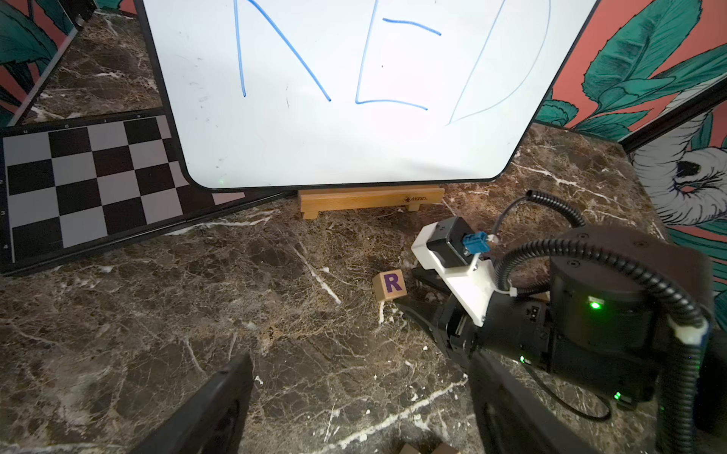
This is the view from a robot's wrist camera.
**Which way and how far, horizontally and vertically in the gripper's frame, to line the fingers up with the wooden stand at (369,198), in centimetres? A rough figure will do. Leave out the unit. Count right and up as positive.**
(2, -3)

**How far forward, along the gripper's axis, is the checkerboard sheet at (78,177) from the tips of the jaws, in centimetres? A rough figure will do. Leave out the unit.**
18

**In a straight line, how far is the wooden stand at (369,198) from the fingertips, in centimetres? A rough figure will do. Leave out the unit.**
22

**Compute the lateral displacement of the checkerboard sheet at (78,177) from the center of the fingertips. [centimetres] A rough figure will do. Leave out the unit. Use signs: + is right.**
-28

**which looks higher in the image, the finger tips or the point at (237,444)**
the finger tips

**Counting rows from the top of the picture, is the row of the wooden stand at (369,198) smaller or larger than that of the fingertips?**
smaller

